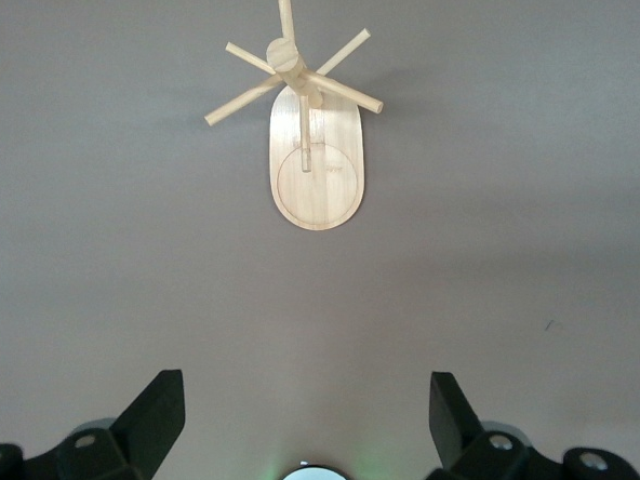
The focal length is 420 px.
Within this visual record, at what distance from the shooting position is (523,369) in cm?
66.3

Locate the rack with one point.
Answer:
(316, 169)

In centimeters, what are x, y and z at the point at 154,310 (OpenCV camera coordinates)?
(-26.9, 11.5, 68.7)

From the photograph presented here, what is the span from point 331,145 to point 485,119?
225mm

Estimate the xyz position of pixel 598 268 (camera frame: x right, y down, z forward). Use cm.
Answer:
(42.5, 4.4, 62.2)

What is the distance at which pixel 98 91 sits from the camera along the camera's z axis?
61.9 cm

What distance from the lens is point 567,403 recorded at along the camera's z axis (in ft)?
2.20

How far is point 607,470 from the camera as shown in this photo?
3.57 inches

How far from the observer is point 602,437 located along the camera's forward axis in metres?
0.68

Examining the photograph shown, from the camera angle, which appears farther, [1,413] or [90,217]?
[1,413]

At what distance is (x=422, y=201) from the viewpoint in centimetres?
62.1

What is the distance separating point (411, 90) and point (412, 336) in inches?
14.80

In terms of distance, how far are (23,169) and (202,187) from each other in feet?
0.92

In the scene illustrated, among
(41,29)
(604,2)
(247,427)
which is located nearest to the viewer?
(604,2)

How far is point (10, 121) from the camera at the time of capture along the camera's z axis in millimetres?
637

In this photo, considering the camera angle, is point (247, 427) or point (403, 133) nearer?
point (403, 133)

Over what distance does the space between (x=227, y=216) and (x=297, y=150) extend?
0.15m

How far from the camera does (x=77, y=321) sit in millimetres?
700
